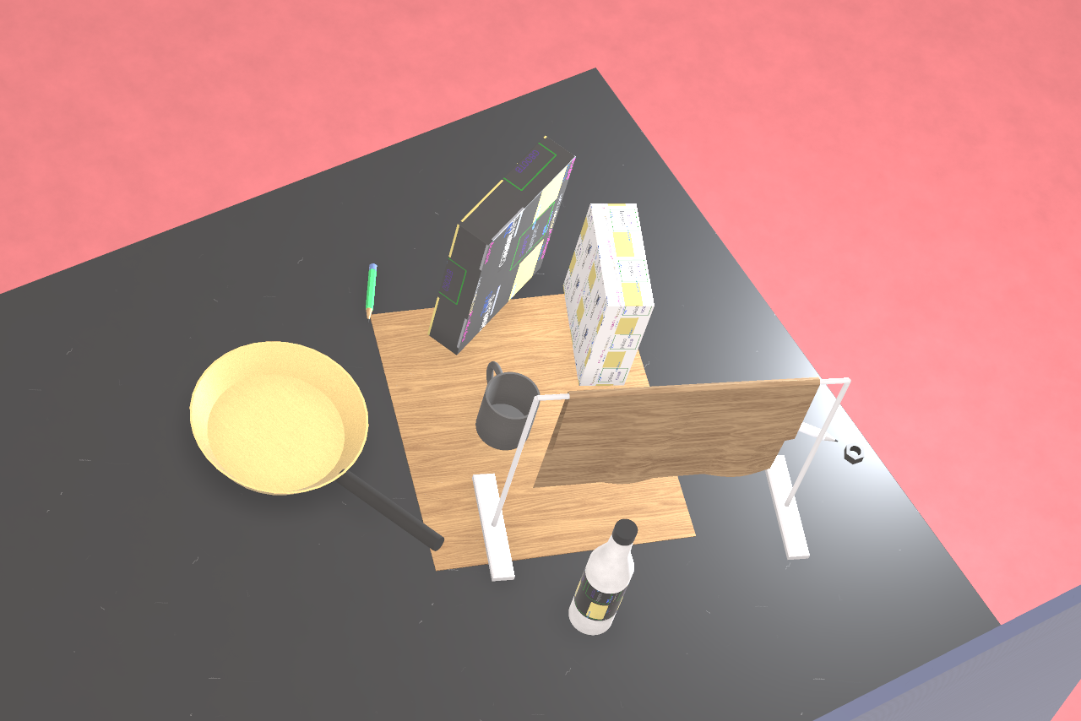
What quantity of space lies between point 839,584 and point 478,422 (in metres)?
0.538

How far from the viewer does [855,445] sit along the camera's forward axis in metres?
4.196

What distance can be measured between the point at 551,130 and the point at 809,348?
1.112 m

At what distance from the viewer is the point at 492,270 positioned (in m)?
4.051

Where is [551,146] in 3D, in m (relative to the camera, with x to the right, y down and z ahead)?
(0.015, -0.290, 4.061)

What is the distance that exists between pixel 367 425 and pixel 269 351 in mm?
175

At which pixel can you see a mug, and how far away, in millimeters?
(505, 408), 4134 millimeters

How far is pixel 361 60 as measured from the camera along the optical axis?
555.2 cm

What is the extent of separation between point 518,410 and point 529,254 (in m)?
0.220

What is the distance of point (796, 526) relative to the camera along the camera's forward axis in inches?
161.64

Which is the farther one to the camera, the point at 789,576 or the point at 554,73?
the point at 554,73

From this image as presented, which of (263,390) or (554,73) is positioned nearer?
(263,390)

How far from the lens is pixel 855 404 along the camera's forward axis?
17.487ft

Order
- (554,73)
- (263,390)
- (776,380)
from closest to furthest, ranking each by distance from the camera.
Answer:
(776,380) → (263,390) → (554,73)

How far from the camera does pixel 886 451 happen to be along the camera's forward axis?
17.348ft

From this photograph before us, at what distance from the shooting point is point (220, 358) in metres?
4.046

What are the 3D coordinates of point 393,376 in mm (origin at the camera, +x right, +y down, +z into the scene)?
(-203, 23, 4133)

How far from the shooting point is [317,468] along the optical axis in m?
4.028

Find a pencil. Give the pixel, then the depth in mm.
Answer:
[371,290], 4195 mm
